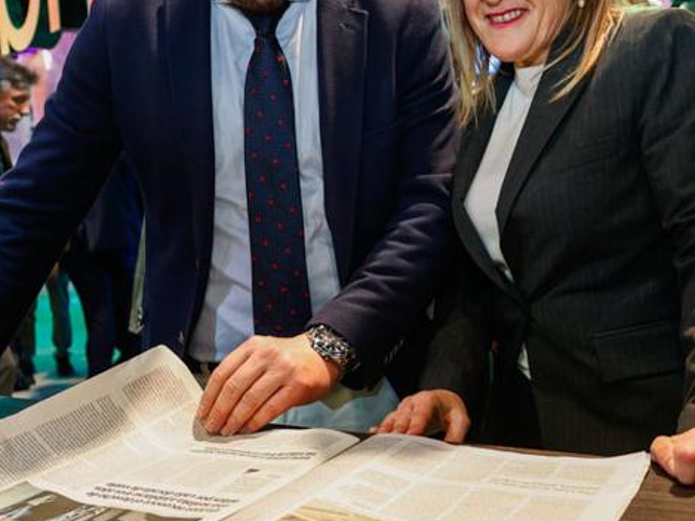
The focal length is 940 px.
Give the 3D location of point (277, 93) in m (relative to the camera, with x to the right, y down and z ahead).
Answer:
(-0.10, -0.25, 1.38)

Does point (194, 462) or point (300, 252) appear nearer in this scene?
point (194, 462)

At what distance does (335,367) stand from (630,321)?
1.36 feet

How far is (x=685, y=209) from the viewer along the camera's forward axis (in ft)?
3.84

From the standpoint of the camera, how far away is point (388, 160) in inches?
55.3

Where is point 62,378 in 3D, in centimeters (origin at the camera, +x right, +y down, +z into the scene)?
(-158, 64, 542)

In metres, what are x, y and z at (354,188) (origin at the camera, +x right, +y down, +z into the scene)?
(0.01, -0.11, 1.37)

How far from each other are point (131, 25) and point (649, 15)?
770 millimetres

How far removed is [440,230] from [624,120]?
0.98 feet

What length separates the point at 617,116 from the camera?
1243 mm

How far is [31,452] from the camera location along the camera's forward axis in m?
0.94

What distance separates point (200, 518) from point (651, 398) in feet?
2.33

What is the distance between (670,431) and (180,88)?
2.74 ft

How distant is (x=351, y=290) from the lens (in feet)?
3.91

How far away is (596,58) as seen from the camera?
1289mm

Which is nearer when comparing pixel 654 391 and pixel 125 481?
pixel 125 481

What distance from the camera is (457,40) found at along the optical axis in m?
1.49

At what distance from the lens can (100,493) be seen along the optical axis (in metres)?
0.83

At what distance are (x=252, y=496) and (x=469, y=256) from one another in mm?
657

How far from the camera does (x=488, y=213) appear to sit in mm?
1335
